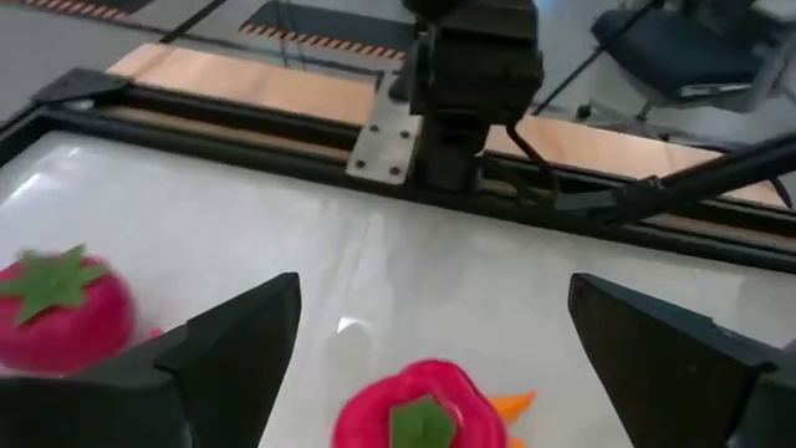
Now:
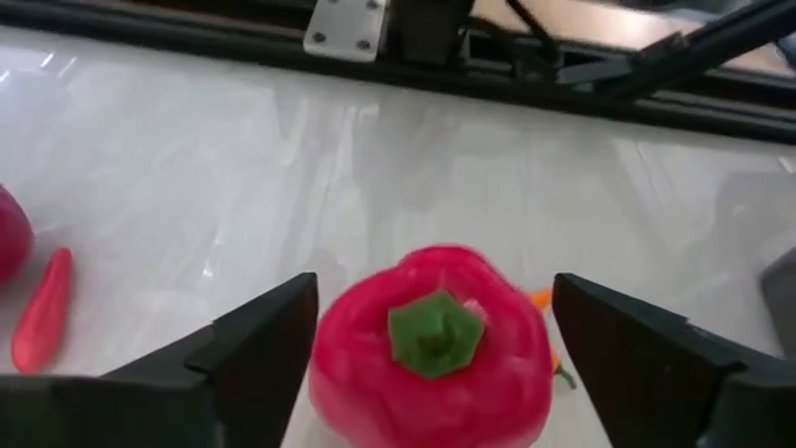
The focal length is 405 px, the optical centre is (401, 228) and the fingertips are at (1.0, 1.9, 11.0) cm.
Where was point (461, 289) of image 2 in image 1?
[444, 395]
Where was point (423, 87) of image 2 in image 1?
[441, 205]
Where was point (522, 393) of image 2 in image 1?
out of view
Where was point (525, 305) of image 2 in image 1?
[490, 413]
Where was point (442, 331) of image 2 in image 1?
[421, 433]
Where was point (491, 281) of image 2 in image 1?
[467, 392]
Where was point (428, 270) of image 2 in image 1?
[421, 379]
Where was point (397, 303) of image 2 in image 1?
[397, 402]
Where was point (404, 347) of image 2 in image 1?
[398, 439]
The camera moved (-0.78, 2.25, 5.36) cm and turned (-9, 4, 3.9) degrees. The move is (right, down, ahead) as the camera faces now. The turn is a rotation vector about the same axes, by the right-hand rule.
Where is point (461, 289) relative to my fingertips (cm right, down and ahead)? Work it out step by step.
In image 1: (444, 395)
Lens distortion: small
Corrected for the turn = (444, 395) rotated by (9, -4, -3.9) degrees = (423, 322)
Shift in x = 423 - 461 = -38 px
Pixels from centre = 423 - 401 = 22 px
Depth = (focal length * move right - pixels from centre * move ahead) / shift = (405 * (-0.78) - 22 * 5.36) / (-38) = (-315.9 - 117.92) / (-38) = -433.82 / (-38) = 11.4 cm
Right of the camera = (x - centre x) * depth / focal length = (461 - 401) * 11.4 / 405 = 1.7 cm
Down from the camera = (y - centre y) * depth / focal length = (289 - 228) * 11.4 / 405 = 1.7 cm
Offset = (right, down, depth) - fingertips = (1.7, 1.7, 11.4) - (1.0, 1.9, 11.0) = (0.7, -0.2, 0.4) cm
Would the fingertips close on that exact spot? yes
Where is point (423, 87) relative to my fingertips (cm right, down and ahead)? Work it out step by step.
In image 1: (441, 205)
Lens distortion: small
Corrected for the turn = (441, 205) rotated by (9, -4, -3.9) degrees = (409, 139)
Shift in y = 139 - 87 = 52 px
Pixels from centre = 139 - 228 = -89 px
Depth = (focal length * move down - pixels from centre * move ahead) / shift = (405 * 2.25 - (-89) * 5.36) / 52 = (911.25 - (-477.04)) / 52 = 1388.29 / 52 = 26.7 cm
Right of the camera = (x - centre x) * depth / focal length = (423 - 401) * 26.7 / 405 = 1.5 cm
Down from the camera = (y - centre y) * depth / focal length = (87 - 228) * 26.7 / 405 = -9.3 cm
Offset = (right, down, depth) - fingertips = (1.5, -9.3, 26.7) - (1.0, 1.9, 11.0) = (0.5, -11.2, 15.7) cm
Would the fingertips close on that exact spot? no
